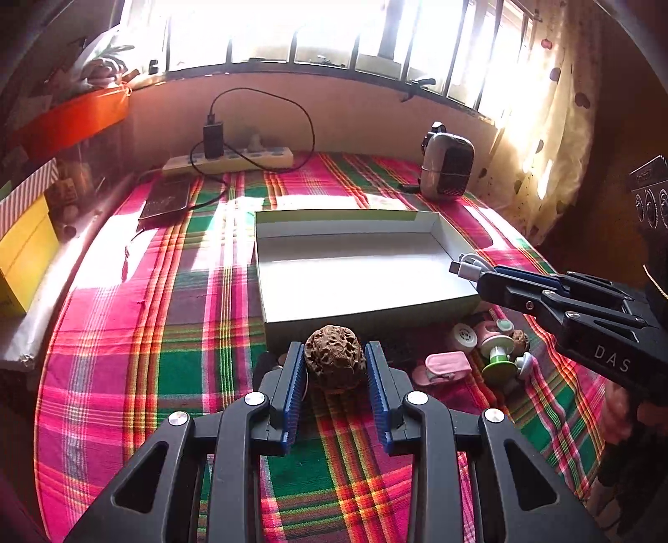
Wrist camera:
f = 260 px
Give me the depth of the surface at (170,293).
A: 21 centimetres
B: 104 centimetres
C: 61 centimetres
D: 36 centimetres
A
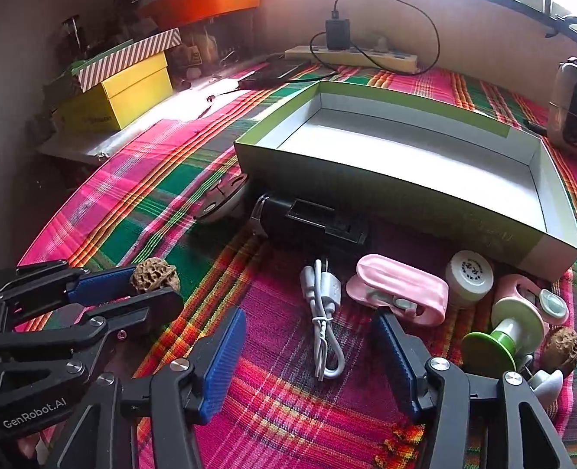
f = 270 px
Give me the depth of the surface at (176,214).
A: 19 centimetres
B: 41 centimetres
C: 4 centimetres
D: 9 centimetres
A
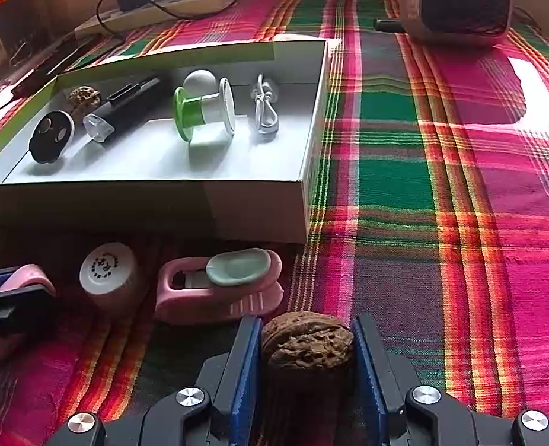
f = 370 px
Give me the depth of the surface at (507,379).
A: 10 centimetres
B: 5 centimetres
A
